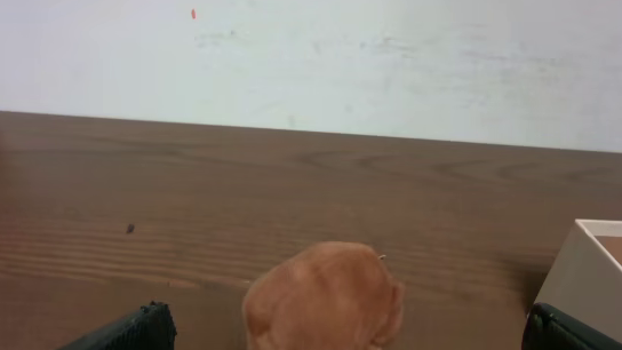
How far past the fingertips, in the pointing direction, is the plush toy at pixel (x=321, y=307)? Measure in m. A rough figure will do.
0.09 m

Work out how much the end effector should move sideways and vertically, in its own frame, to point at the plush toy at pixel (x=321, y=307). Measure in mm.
Left: 11 mm / down: 81 mm

